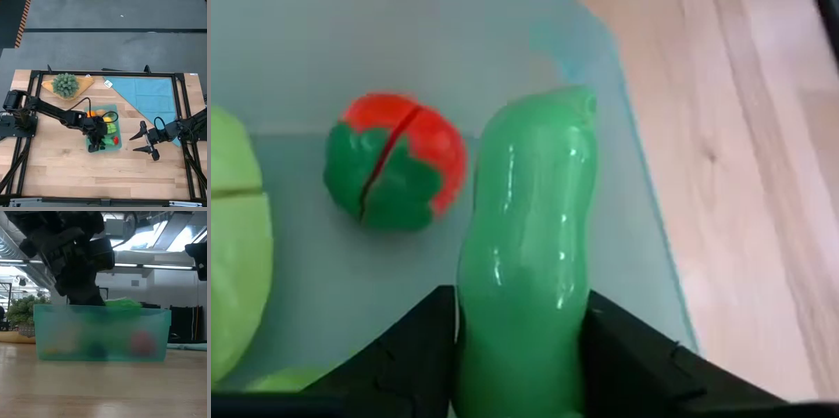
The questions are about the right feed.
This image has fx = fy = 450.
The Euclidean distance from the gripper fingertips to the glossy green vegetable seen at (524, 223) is 0.033m.
